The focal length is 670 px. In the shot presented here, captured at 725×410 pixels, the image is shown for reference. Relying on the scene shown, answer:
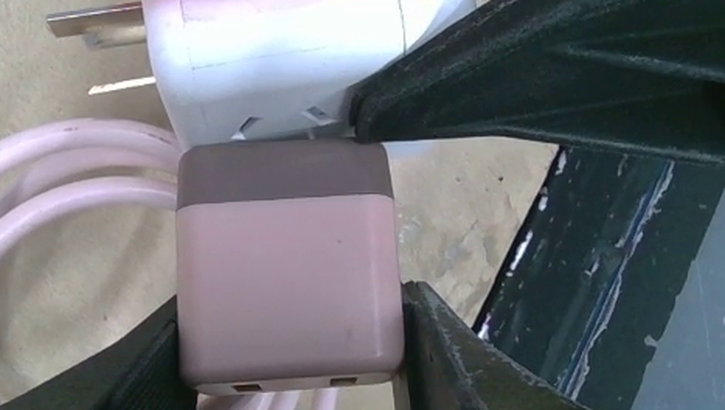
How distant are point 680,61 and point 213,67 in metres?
0.079

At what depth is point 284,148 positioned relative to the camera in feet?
0.403

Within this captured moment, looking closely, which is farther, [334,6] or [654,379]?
[654,379]

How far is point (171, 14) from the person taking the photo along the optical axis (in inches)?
4.19

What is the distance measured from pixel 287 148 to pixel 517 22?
0.046 meters

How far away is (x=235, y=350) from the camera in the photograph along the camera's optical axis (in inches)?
4.47

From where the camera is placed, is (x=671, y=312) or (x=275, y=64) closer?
(x=275, y=64)

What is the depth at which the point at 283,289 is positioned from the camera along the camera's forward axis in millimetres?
116

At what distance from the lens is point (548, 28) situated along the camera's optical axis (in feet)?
0.340

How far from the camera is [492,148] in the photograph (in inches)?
11.29

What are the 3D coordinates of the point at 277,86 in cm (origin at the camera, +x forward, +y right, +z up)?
(11.3, -1.5, 2.0)

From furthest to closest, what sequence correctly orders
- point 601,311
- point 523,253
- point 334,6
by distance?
point 601,311
point 523,253
point 334,6

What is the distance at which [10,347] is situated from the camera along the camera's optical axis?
19.6 centimetres

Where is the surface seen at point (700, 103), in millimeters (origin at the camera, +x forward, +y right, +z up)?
(134, 67, 20)

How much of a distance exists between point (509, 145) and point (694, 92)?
0.519 ft

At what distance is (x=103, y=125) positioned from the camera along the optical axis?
0.163 m

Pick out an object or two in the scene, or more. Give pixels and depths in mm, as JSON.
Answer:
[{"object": "plug", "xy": [289, 274], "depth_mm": 117}, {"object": "socket", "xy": [297, 56], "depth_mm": 109}]

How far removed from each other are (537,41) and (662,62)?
2.4cm
